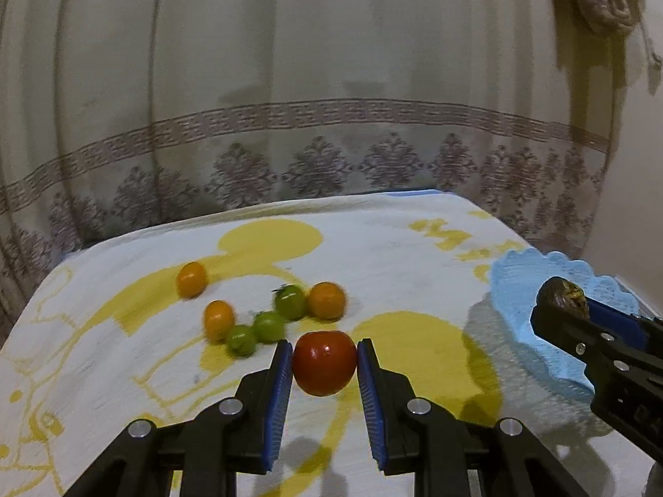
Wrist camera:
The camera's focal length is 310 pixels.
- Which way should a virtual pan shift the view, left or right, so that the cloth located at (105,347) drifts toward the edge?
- Right
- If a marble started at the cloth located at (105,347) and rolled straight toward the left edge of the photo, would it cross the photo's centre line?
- No
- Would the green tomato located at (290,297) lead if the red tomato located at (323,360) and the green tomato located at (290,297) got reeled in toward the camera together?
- No
